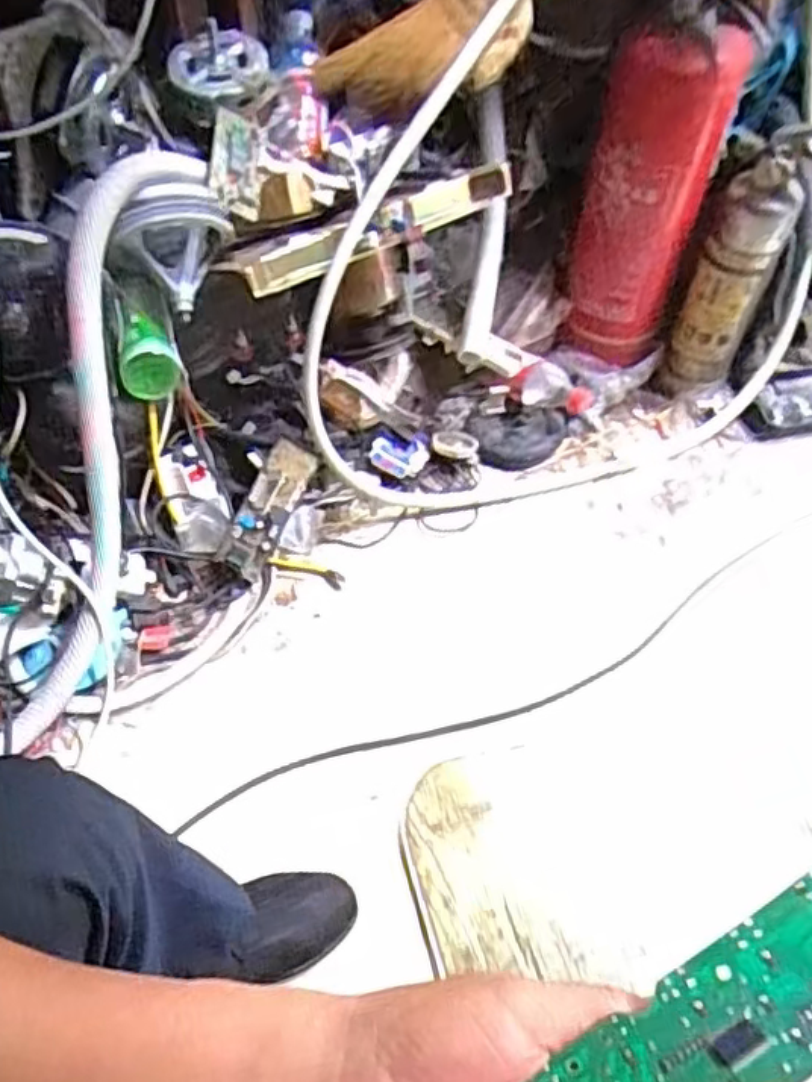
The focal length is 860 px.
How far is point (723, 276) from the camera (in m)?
1.071
